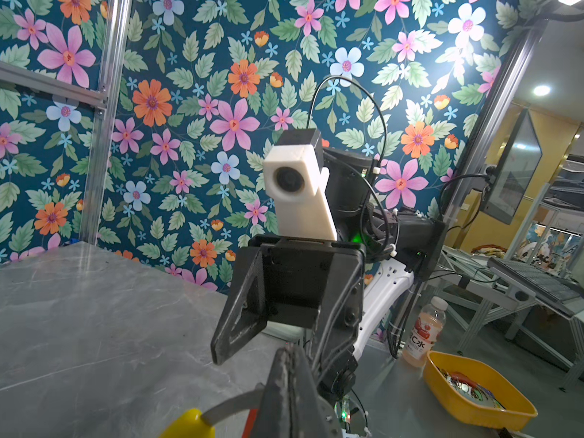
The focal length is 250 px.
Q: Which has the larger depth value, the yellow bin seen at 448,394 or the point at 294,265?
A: the yellow bin seen at 448,394
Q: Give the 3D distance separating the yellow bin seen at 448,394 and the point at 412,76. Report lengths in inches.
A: approximately 29.4 inches
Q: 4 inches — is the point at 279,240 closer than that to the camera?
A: no
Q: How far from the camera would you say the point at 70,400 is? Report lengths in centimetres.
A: approximately 36.4 centimetres
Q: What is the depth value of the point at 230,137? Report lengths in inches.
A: approximately 28.2 inches
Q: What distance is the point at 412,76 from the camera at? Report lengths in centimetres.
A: approximately 64.5 centimetres
